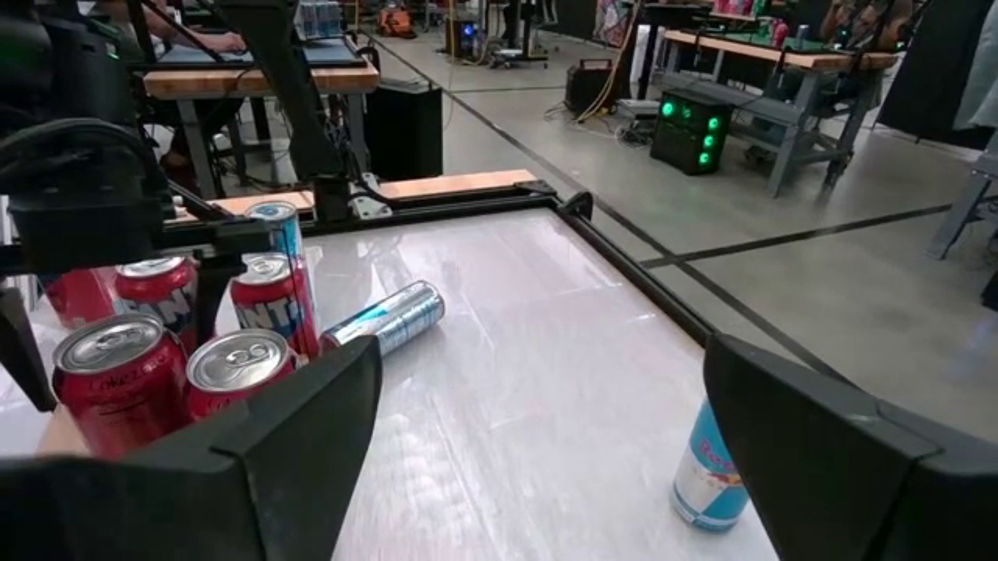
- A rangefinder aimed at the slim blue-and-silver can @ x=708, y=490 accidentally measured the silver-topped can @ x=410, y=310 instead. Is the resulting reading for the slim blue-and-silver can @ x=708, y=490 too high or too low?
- Too high
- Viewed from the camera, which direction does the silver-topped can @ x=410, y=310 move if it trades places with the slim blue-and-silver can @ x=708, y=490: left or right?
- Right
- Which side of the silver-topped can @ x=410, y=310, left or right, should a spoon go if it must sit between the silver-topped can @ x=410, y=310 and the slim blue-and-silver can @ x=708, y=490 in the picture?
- Right
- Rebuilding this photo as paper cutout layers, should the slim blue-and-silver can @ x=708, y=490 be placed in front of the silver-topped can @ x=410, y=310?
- Yes
